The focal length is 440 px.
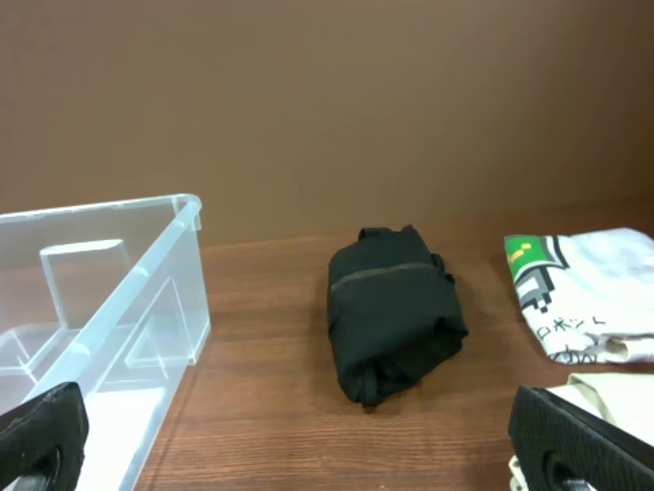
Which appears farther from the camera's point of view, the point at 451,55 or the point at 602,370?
the point at 451,55

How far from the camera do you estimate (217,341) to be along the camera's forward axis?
43.2 centimetres

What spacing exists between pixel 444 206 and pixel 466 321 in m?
0.242

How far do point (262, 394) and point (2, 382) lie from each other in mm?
262

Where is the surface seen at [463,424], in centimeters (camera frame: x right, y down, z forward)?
(9.6, 12.5, 31.3)

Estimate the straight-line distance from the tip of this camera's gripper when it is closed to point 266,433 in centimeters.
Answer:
25.4

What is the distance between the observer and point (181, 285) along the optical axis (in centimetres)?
37.4

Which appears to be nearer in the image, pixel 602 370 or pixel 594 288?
pixel 602 370

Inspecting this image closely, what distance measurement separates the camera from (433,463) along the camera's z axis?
0.287 meters

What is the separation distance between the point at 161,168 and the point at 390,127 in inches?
12.20

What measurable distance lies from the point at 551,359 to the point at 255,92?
431 millimetres

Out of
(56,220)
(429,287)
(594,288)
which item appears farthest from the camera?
(56,220)

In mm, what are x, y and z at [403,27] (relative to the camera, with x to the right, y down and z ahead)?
(89, -252, 514)

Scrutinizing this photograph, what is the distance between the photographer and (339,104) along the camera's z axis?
0.554m

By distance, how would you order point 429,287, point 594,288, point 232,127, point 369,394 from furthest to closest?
1. point 232,127
2. point 594,288
3. point 429,287
4. point 369,394

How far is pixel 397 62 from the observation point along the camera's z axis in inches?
20.93

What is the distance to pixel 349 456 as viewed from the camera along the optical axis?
0.299 meters

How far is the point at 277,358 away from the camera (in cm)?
39.9

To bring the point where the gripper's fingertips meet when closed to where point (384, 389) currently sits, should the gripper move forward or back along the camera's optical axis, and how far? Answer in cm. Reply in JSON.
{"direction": "forward", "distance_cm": 23.2}

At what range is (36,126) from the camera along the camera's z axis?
0.560m

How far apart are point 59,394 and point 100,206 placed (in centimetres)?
38.8

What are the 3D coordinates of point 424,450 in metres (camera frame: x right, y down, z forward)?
(0.065, 0.137, 0.296)

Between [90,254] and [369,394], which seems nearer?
[369,394]

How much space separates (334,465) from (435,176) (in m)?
0.415

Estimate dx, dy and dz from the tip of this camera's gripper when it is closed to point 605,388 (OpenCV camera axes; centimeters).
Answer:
(15.8, 4.4, 15.4)

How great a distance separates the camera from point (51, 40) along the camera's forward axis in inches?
20.13

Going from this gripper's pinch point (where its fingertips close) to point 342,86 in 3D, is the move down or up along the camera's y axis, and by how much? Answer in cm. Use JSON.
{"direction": "up", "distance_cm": 23.0}
